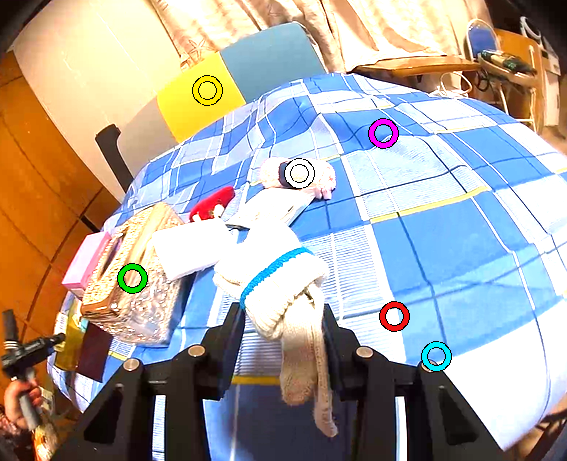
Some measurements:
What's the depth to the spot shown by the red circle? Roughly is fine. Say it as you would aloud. Fifteen centimetres
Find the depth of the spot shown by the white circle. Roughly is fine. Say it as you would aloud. Twenty-eight centimetres
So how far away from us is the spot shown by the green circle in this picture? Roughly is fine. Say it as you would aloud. Nineteen centimetres
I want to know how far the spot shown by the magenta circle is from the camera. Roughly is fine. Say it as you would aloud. Thirty-two centimetres
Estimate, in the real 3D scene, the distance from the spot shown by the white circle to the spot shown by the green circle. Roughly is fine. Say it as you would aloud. Twenty-three centimetres
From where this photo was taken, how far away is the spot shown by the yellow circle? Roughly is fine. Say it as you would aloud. Eighty-three centimetres
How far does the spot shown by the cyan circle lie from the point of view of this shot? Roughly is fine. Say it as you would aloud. Eleven centimetres
